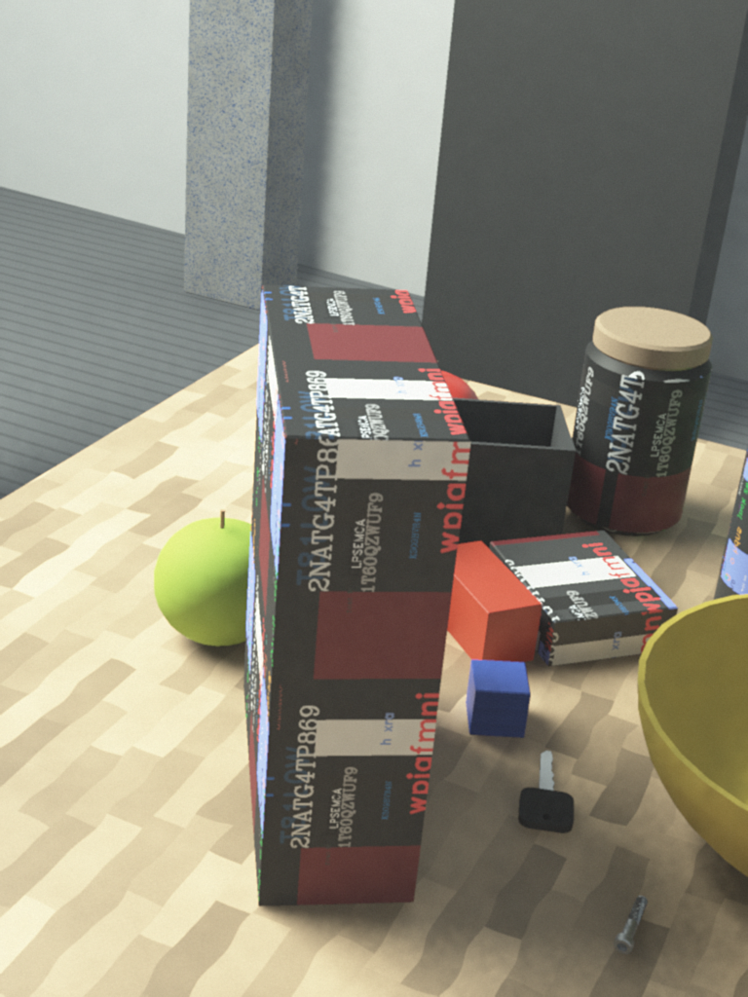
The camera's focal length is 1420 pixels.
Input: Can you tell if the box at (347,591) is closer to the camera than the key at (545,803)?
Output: yes
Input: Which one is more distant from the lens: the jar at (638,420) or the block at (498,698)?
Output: jar
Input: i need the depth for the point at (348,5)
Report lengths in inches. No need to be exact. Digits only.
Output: 132
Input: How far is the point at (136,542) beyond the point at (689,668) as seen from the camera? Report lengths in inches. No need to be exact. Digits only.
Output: 6
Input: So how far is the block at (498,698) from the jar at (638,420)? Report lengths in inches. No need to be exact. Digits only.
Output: 9
